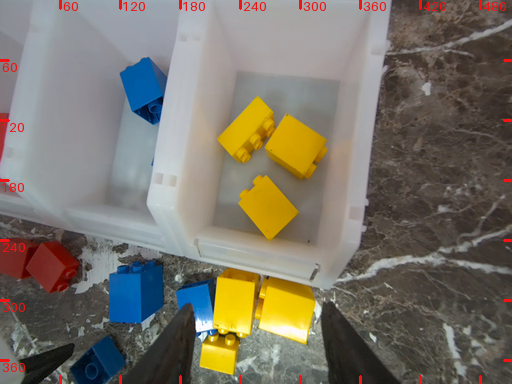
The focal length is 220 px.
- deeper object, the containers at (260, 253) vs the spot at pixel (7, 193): the spot at pixel (7, 193)
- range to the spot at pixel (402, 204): 19 cm
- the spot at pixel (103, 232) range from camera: 19 cm
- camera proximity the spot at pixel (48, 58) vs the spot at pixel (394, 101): the spot at pixel (48, 58)
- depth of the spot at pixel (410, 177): 19 cm
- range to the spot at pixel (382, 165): 19 cm
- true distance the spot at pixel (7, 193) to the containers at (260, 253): 24 cm
